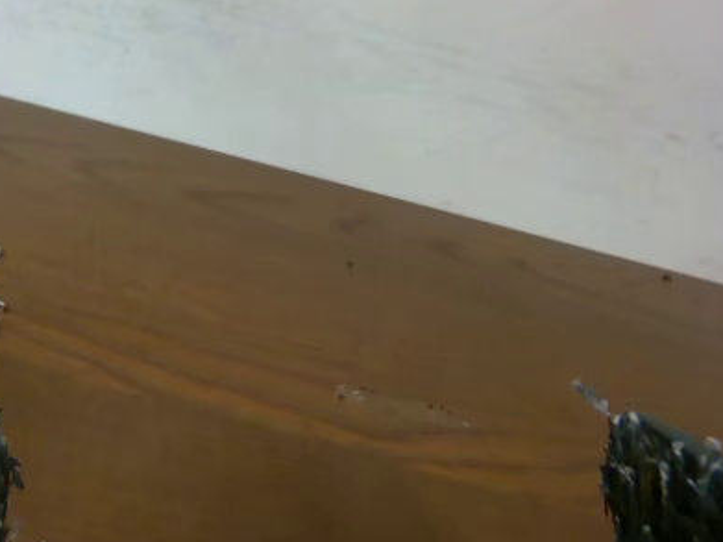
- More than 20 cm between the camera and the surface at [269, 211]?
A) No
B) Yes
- B
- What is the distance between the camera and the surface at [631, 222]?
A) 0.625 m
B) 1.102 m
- A
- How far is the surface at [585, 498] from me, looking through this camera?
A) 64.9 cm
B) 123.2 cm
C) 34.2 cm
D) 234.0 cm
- C
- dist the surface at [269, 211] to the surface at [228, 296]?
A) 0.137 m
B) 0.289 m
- A
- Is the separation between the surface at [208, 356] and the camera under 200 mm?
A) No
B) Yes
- A
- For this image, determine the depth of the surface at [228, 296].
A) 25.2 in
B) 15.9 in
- B
